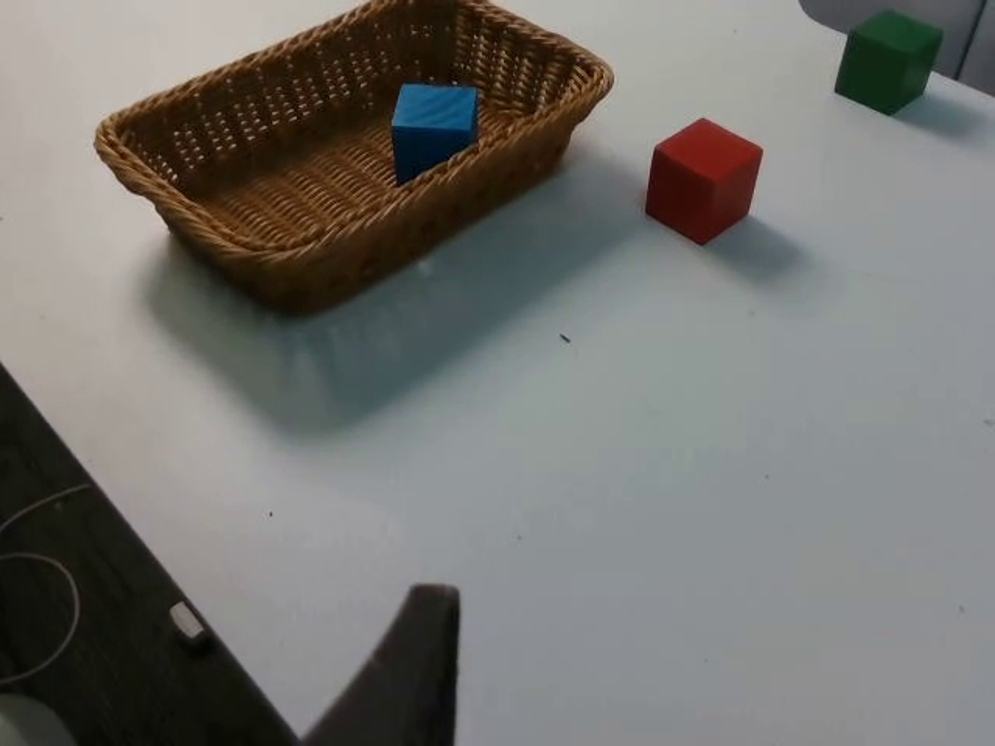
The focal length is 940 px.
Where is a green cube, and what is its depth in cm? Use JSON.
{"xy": [893, 47], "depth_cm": 67.7}
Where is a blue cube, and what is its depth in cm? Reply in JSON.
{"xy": [432, 125], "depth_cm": 58.6}
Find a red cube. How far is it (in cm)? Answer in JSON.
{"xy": [703, 171], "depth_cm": 57.5}
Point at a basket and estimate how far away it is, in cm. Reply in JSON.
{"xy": [260, 159], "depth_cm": 65.4}
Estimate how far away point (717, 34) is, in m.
0.792
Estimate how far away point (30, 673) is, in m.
1.240
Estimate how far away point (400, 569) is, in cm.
44.2
